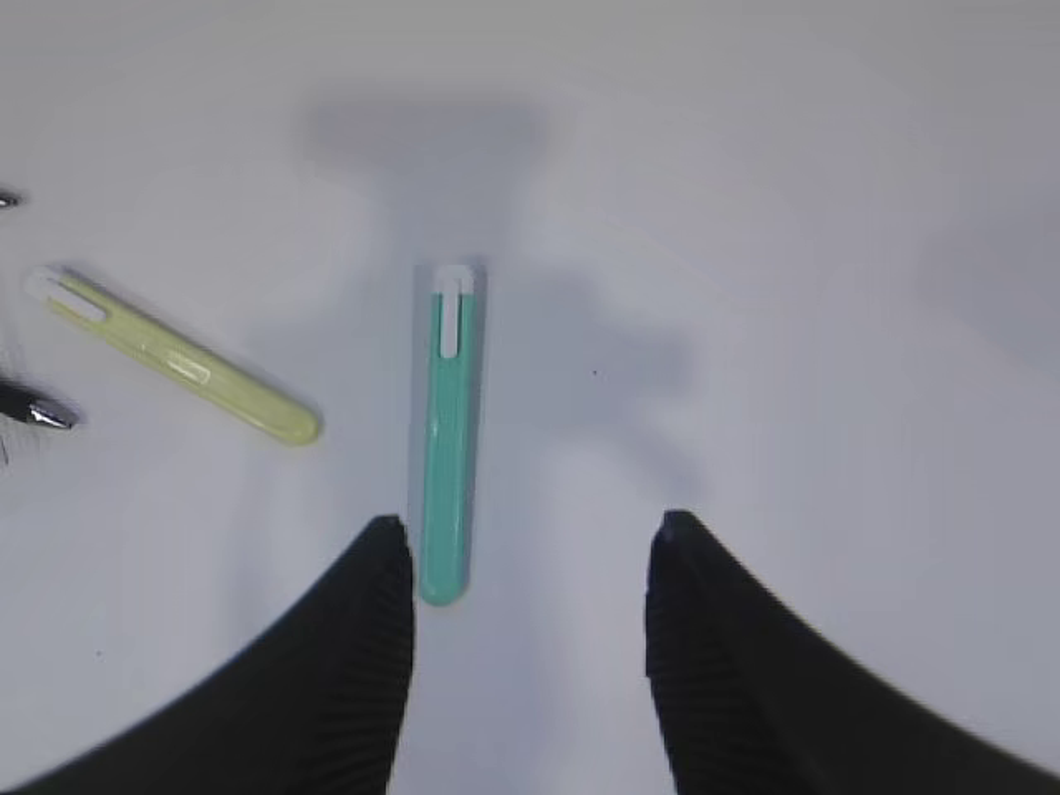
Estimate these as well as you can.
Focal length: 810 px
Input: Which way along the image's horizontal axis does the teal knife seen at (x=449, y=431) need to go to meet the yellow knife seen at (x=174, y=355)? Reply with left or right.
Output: left
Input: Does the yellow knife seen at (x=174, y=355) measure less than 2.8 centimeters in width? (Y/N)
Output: Y
